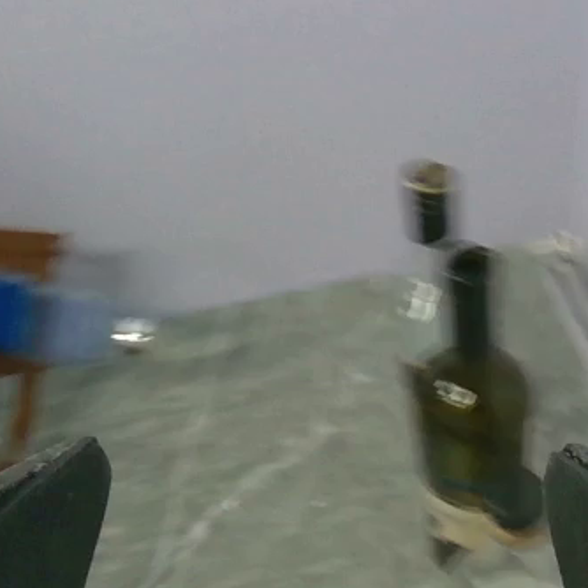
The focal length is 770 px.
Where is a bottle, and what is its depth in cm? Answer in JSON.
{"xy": [469, 388], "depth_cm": 43.3}
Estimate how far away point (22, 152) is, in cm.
67.6
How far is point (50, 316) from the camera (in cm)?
61.9
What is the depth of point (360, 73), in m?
0.674
